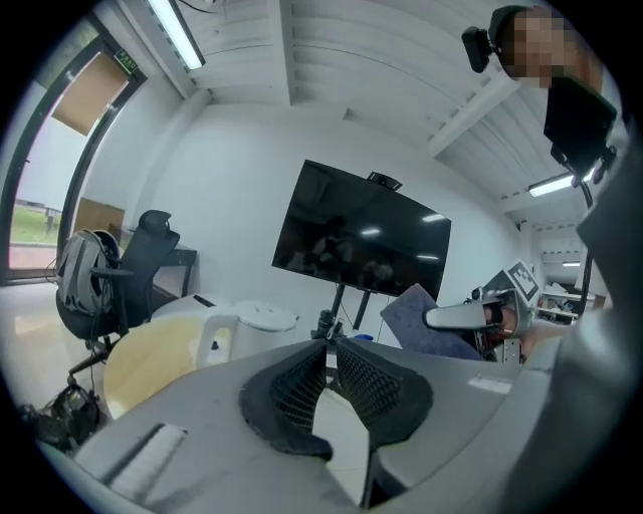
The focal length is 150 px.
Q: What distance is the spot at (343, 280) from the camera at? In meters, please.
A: 0.89 metres
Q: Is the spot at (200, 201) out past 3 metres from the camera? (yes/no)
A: no
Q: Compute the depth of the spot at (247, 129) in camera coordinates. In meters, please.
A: 1.25 metres
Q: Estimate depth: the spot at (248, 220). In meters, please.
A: 1.25 metres
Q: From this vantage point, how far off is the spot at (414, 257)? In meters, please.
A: 0.95 metres
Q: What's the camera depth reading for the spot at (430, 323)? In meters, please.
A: 0.15 metres
